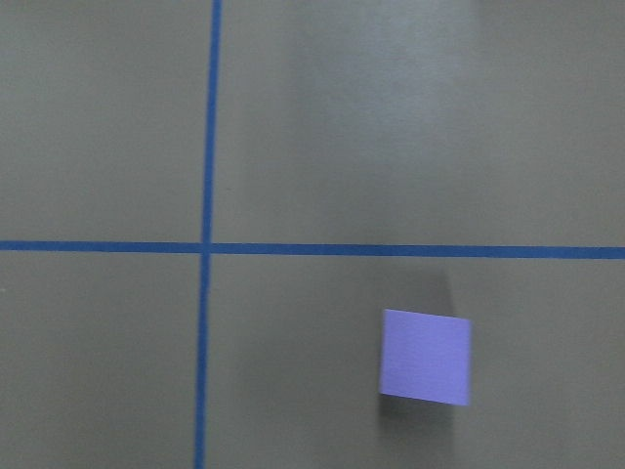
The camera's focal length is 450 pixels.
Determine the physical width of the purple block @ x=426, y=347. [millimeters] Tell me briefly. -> 61 mm
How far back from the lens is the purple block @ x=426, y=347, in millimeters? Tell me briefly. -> Roughly 327 mm from the viewpoint.
